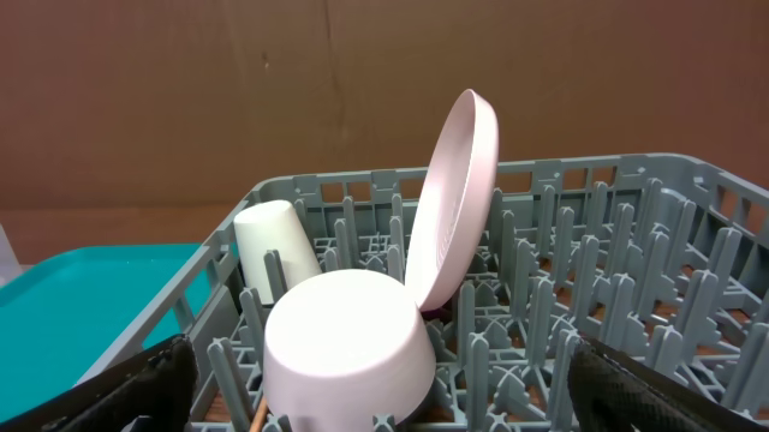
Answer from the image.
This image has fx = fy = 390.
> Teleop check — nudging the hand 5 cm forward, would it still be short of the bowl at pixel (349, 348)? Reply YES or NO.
YES
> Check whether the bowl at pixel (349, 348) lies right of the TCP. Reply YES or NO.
NO
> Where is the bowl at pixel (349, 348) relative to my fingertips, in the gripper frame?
left: 1.9 cm, then down: 8.8 cm, then forward: 9.5 cm
